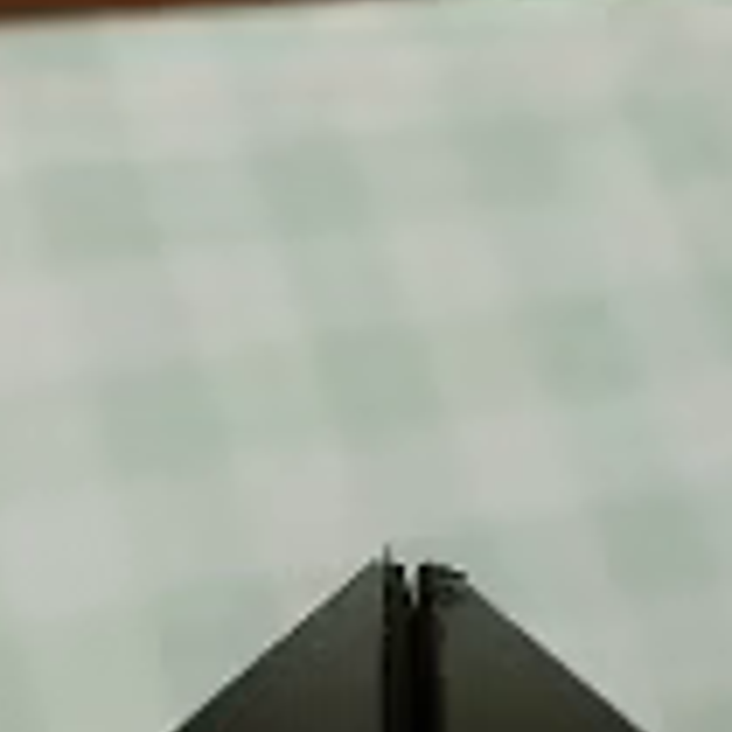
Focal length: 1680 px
Q: Of the two, pixel (498, 59) and pixel (128, 379), which one is farther back?
A. pixel (128, 379)
B. pixel (498, 59)
A: B
Q: Checking: how far is pixel (498, 59) from pixel (324, 352)?
A: 5 inches
Q: what depth is pixel (163, 428) at
A. 21 inches
B. 13 inches
A: A
Q: What distance separates pixel (31, 630) from the camera?
A. 19 inches
B. 42 inches
A: A
Q: Measure how far pixel (31, 630) and pixel (128, 379) are from each other.
A: 3 inches
Q: Please tell me the depth of pixel (324, 352) as seen from the camera.
A. 10 inches
B. 7 inches
C. 22 inches
D. 15 inches
A: C
Q: Distance from pixel (170, 254) to pixel (658, 101)?
A. 16 inches
B. 8 inches
A: B
Q: distance camera pixel (170, 254)
A. 35 inches
B. 22 inches
A: B
